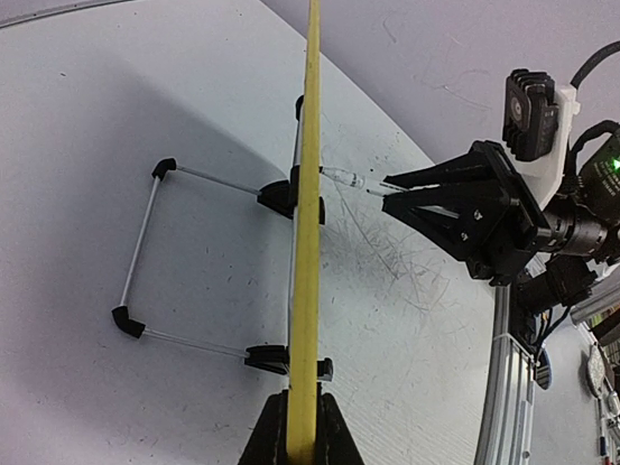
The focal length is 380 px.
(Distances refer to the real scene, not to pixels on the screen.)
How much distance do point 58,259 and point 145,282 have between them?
67 millimetres

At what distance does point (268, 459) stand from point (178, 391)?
20.1 cm

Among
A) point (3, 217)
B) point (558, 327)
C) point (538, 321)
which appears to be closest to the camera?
point (3, 217)

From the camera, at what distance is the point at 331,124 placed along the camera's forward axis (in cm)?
52.9

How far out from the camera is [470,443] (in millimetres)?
367

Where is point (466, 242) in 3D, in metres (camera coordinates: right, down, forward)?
(0.111, 0.008, 0.255)

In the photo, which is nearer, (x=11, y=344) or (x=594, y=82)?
(x=11, y=344)

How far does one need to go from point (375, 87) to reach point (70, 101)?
535mm

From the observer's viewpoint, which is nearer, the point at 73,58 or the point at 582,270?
the point at 73,58

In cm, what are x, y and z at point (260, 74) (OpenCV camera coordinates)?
(-6.8, -21.8, 49.5)

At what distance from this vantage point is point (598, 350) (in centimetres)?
71.8

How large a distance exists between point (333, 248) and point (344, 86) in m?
0.35

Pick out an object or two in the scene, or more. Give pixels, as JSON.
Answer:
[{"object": "thin wire stand", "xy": [140, 244]}]

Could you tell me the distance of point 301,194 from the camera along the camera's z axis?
0.358 ft

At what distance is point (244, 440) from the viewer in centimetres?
24.3

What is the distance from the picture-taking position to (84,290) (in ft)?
0.75

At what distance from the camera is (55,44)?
1.008 feet

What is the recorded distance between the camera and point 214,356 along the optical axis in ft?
0.87
